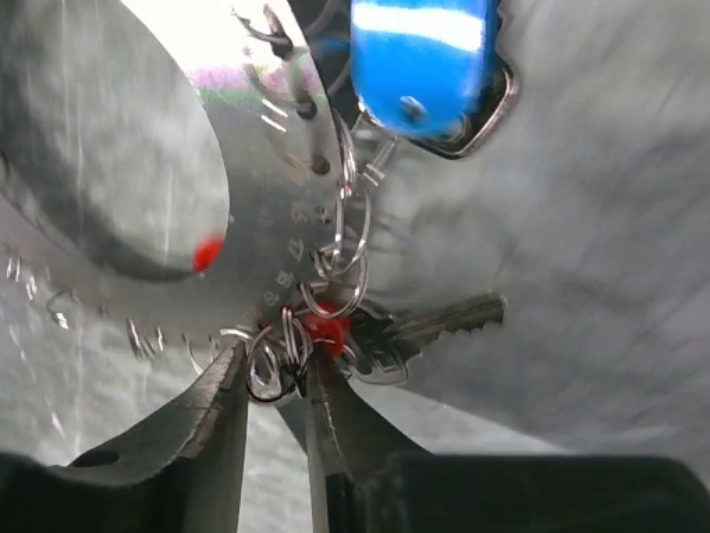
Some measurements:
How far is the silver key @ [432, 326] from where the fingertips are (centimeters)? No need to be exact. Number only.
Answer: 4
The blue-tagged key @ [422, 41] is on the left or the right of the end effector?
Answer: right
